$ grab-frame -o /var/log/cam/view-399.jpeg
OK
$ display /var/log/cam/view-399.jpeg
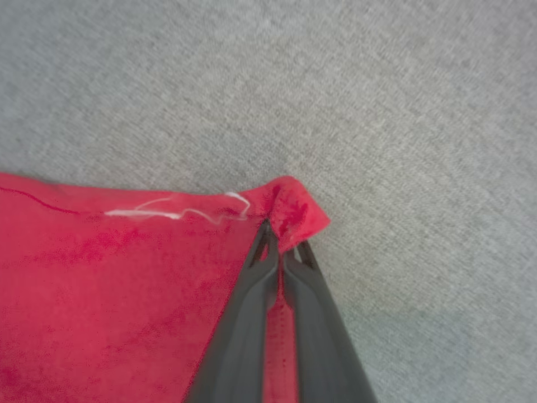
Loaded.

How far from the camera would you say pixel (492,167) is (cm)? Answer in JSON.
{"estimate_cm": 10.5}

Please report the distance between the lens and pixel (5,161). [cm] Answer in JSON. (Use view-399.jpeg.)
{"estimate_cm": 10.7}

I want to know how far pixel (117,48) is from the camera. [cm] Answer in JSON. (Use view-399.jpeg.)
{"estimate_cm": 10.1}

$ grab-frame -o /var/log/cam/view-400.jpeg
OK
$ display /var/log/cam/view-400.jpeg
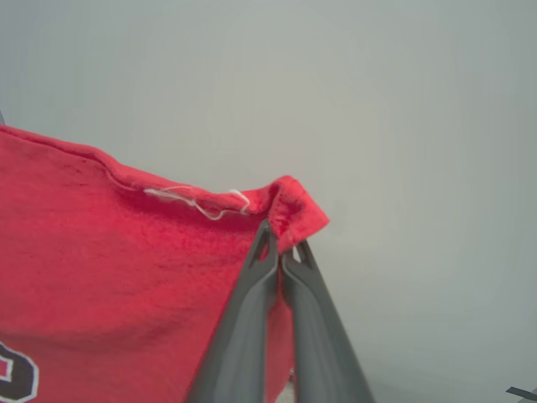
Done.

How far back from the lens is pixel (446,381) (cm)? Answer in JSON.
{"estimate_cm": 52.3}

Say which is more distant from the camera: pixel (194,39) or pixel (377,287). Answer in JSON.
{"estimate": "pixel (377,287)"}

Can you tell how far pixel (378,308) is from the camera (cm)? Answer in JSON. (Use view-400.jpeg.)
{"estimate_cm": 48.9}

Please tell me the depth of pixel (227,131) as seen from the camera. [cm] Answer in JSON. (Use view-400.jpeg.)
{"estimate_cm": 41.6}

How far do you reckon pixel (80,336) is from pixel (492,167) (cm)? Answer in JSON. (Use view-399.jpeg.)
{"estimate_cm": 17.5}

